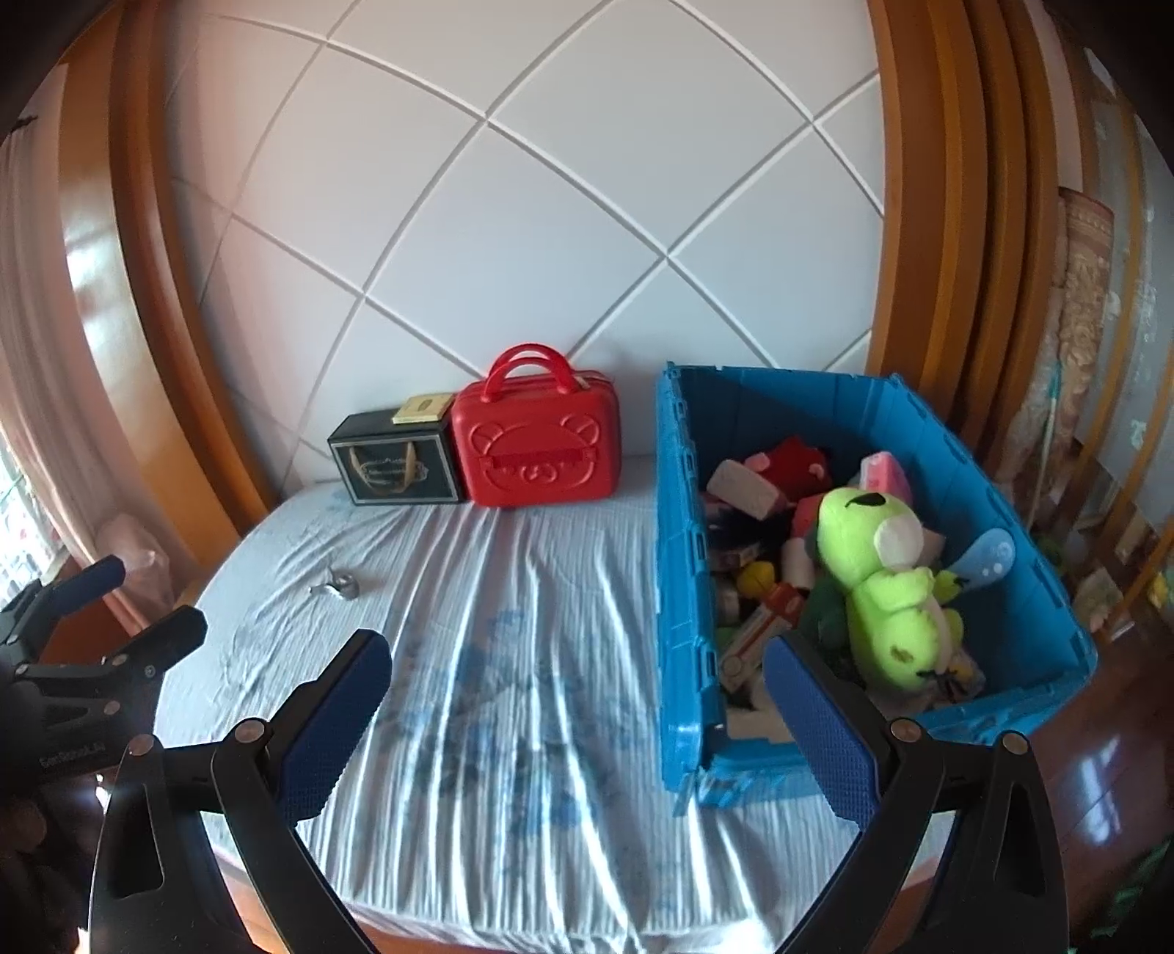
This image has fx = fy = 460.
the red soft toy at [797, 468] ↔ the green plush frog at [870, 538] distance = 324 millimeters
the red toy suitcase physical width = 291 millimeters
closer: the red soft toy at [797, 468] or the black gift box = the red soft toy
